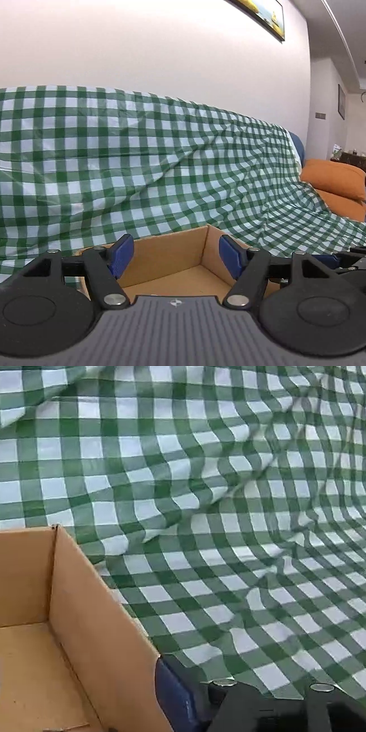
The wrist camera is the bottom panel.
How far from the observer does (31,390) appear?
538mm

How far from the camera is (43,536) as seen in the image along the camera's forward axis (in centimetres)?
36.3

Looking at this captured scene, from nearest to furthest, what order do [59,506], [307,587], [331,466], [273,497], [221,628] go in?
[221,628], [59,506], [307,587], [273,497], [331,466]

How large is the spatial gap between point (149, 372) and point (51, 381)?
0.525 feet

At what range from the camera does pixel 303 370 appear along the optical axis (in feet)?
2.671

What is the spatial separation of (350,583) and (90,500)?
0.427 meters

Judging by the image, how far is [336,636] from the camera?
54.2 centimetres

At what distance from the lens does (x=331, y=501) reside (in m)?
0.871

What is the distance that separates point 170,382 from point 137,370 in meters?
0.058

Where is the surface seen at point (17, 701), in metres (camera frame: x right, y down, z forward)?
(-0.126, 0.121, 0.311)

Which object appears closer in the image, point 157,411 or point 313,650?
point 313,650

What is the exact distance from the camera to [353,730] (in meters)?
0.080

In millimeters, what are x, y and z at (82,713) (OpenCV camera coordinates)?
(-74, 128, 317)

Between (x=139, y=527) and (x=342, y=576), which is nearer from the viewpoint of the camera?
(x=139, y=527)

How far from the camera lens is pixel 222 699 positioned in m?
0.094

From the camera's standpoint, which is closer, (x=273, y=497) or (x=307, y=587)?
(x=307, y=587)

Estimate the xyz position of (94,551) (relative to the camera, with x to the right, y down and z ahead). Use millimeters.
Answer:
(-111, 3, 541)

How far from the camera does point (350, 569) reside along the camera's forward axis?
2.348ft

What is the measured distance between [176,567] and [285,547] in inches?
8.59

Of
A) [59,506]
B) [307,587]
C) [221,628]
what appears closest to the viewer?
[221,628]

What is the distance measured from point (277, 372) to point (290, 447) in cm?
14.5

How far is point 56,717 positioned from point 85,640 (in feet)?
0.212

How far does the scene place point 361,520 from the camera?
0.893 meters
